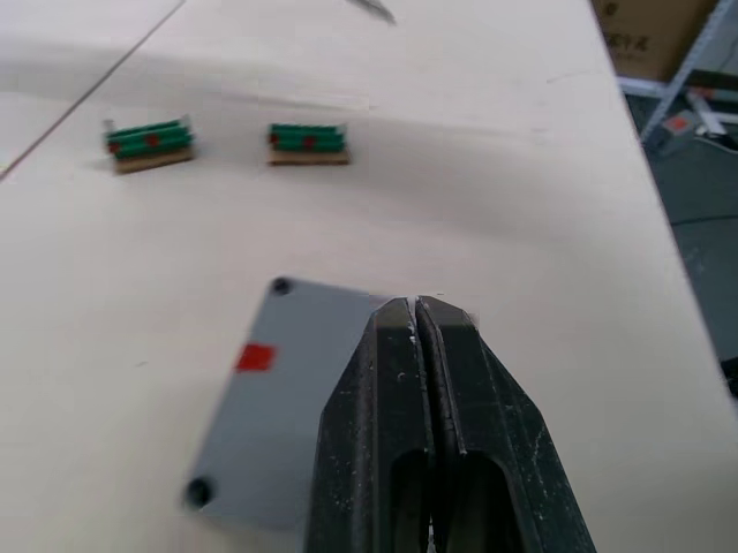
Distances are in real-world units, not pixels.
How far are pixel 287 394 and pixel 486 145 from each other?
0.24 meters

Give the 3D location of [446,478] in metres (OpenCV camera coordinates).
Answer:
(0.010, 0.027, 0.060)

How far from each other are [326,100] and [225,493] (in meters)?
0.28

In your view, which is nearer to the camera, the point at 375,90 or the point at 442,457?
the point at 442,457

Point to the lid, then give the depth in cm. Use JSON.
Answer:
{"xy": [293, 403], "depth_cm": 12.9}

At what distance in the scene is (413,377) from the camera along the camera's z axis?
0.07 meters

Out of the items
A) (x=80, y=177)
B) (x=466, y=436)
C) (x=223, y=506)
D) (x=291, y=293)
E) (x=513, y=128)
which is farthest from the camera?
(x=513, y=128)

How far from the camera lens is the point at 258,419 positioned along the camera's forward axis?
0.12 m

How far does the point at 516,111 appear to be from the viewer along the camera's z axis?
0.34 meters

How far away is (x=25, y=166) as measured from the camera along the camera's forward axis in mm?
260

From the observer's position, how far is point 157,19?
0.39 m

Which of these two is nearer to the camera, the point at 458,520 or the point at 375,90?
the point at 458,520

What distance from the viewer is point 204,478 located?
0.12m

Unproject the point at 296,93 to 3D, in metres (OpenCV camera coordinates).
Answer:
(-0.054, -0.131, 0.328)

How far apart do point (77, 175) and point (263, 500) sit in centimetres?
23.3

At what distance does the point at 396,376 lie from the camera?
0.07m

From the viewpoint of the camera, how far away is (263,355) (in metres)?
0.14

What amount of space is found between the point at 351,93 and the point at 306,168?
3.60 inches
